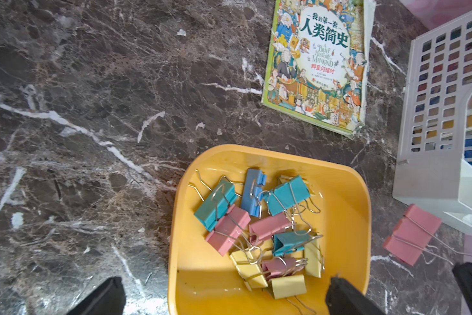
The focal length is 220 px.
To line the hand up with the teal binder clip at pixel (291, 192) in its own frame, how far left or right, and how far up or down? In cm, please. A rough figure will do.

The in-plane displacement from the gripper axis to the teal binder clip at pixel (291, 192) amounts to 8 cm to the right and 6 cm down.

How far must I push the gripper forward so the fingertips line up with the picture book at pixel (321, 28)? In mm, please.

The picture book at pixel (321, 28) is 326 mm ahead.

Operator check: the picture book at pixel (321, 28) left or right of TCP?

I'm going with right.

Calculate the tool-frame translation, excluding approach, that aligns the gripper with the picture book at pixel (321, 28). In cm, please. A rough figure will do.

Aligning the claw with the picture book at pixel (321, 28) in the end effector's frame takes 15 cm to the right and 12 cm up.

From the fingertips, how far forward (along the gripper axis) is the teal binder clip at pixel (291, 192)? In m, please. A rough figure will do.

The teal binder clip at pixel (291, 192): 0.16 m.

